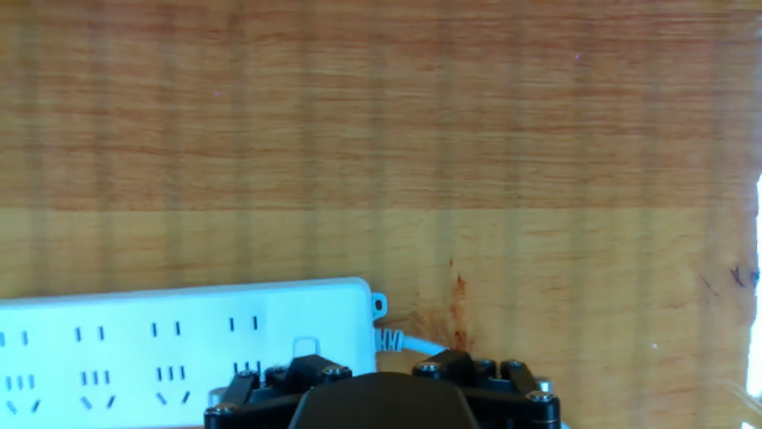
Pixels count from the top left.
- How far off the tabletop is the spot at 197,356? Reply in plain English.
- Its height is 29 millimetres.
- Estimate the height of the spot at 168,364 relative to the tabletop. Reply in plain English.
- It's 29 millimetres up.
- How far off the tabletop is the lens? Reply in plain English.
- The camera is at 319 millimetres.
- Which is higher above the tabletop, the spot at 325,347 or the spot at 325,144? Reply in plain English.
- The spot at 325,347 is higher.
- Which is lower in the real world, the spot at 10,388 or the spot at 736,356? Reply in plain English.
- The spot at 736,356 is lower.
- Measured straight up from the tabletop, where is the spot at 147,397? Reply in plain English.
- Its height is 29 millimetres.
